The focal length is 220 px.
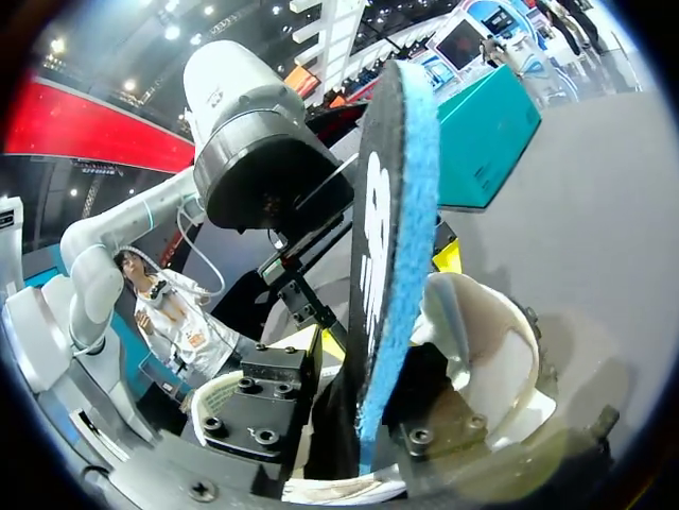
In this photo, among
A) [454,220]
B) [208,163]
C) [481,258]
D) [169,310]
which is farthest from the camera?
[169,310]

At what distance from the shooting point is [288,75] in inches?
206.58

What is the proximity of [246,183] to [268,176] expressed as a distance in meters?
0.012

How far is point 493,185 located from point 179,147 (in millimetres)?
6961

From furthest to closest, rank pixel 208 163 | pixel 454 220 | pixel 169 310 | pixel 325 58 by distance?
pixel 325 58
pixel 169 310
pixel 454 220
pixel 208 163

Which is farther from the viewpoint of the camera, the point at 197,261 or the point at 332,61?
the point at 332,61

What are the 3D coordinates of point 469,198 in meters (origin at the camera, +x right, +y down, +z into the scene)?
(0.195, -0.073, 0.309)

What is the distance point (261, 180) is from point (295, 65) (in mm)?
7630

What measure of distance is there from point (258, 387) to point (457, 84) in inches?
296.70

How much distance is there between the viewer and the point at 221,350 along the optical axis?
1.027 metres

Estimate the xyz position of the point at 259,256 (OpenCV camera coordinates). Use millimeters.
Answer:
(-979, 131, 2467)

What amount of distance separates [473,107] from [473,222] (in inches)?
7.07

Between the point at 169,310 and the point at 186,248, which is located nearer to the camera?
the point at 169,310

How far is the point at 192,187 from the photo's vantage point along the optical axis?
50.9 cm

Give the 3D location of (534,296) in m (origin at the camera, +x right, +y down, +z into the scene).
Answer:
(0.163, 0.044, 0.138)

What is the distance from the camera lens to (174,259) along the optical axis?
241.7cm

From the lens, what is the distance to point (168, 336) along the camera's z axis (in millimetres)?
913

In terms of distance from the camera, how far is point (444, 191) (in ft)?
1.191

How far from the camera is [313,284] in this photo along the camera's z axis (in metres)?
0.697

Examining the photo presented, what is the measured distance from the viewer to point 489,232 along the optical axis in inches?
9.77

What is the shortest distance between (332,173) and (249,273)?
2.603 meters

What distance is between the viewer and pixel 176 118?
12.987ft

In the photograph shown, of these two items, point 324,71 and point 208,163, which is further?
point 324,71
